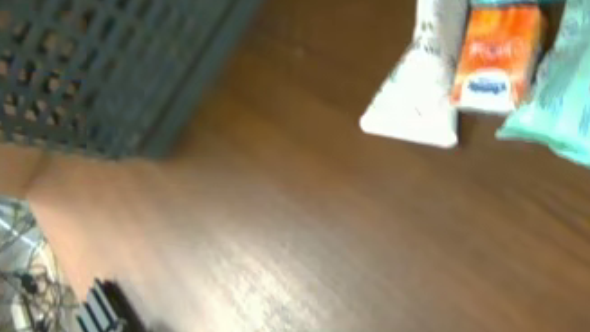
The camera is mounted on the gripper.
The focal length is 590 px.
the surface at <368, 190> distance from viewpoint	488mm
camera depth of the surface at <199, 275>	606mm
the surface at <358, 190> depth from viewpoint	495mm
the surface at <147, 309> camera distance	652mm
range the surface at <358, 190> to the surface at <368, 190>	11mm
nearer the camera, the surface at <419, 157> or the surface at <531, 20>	the surface at <531, 20>
